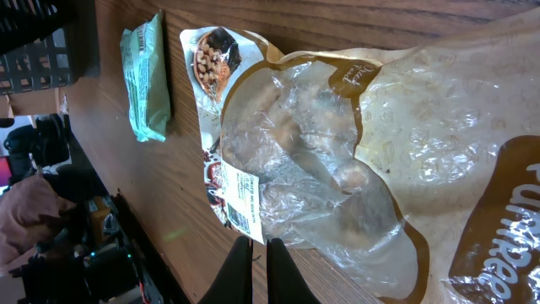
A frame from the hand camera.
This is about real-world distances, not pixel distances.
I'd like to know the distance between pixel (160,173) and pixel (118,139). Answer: roughly 0.165m
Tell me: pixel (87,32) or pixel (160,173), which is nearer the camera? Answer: It's pixel (160,173).
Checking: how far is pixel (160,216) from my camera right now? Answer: 0.395m.
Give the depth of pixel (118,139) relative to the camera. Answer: Roughly 0.470m from the viewpoint.
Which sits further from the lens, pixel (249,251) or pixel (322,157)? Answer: It's pixel (322,157).
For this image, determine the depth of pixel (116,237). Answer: It's about 0.469m away.
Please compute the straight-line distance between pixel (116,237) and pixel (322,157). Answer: About 0.457m.
